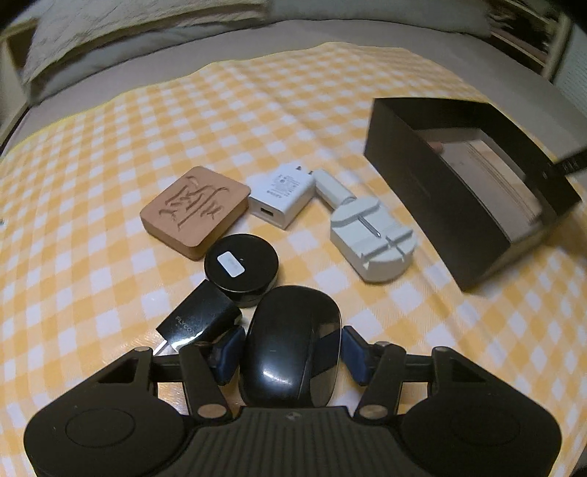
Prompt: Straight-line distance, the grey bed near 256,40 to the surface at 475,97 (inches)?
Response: 19.9 in

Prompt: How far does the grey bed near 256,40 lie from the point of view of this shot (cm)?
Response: 48.4 cm

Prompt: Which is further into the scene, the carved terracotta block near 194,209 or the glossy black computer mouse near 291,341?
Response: The carved terracotta block

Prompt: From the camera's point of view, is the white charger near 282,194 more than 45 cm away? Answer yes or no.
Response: No

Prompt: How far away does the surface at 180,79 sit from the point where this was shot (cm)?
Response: 37.0 cm

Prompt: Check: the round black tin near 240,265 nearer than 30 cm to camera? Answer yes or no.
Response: Yes

